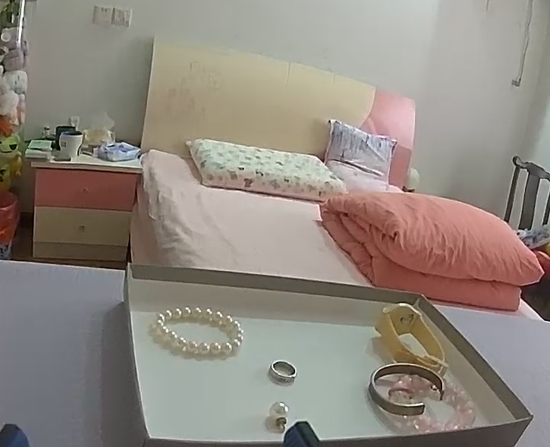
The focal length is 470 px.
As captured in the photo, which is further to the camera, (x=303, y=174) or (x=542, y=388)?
(x=303, y=174)

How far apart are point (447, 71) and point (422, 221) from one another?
1.703m

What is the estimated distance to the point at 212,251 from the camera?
1.313m

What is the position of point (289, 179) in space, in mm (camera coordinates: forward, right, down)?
(1980, 65, -187)

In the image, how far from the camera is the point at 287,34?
228.4 centimetres

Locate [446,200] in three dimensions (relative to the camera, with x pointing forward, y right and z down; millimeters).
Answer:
(1656, 640, -106)

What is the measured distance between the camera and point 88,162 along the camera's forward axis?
1831 mm

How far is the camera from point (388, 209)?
4.770 feet

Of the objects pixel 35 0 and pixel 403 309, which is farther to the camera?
pixel 35 0

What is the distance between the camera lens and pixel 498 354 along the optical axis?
1.684ft

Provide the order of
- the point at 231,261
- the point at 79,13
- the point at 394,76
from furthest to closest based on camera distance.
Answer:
the point at 394,76 > the point at 79,13 > the point at 231,261

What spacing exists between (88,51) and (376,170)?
1547 millimetres

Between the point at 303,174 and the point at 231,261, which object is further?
the point at 303,174

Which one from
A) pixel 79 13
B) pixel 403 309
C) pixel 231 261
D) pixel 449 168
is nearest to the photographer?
pixel 403 309

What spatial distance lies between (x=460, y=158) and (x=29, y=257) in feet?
8.630

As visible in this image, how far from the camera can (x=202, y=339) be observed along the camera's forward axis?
369mm

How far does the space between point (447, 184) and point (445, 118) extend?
1.412 feet

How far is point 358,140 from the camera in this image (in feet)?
7.833

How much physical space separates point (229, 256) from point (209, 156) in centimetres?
76.7

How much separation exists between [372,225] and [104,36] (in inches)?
57.81

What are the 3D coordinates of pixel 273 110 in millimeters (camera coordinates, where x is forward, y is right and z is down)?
(2321, 11, -571)

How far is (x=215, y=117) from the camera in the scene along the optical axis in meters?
2.227

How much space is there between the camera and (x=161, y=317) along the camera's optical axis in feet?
1.222
